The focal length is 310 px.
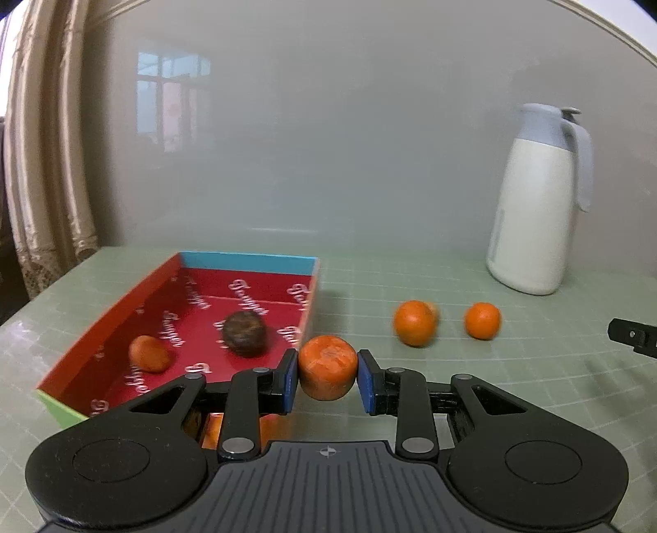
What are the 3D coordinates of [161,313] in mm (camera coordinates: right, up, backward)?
(-174, -31, -286)

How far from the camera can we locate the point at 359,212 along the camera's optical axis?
47.6cm

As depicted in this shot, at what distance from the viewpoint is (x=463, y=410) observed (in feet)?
0.257

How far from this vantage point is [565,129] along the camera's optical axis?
0.839 ft

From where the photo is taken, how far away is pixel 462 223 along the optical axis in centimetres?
46.2

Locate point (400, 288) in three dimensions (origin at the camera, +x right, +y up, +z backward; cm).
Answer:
(8.9, -0.7, -37.5)

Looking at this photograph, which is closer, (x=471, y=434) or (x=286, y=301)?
(x=471, y=434)

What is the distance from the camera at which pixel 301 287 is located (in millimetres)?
327

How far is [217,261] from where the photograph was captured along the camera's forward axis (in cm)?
32.3

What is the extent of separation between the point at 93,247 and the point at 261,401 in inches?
24.74

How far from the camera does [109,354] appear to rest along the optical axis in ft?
0.668

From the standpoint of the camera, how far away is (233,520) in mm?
38

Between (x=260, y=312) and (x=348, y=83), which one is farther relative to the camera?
(x=348, y=83)

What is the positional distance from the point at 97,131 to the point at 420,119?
0.623 m

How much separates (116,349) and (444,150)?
1.601 feet

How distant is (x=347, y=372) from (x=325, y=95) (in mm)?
421

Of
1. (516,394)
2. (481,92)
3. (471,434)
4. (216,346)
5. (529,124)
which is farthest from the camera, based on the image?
(481,92)

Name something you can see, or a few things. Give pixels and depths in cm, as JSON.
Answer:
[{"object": "box", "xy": [103, 324], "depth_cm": 19.9}, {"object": "jug", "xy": [534, 205], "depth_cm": 32.0}, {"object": "dark wrinkled fruit", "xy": [245, 332], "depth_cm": 25.1}, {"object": "tabletop", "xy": [479, 365], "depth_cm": 25.0}, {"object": "orange fruit", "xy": [327, 367], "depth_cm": 13.0}]
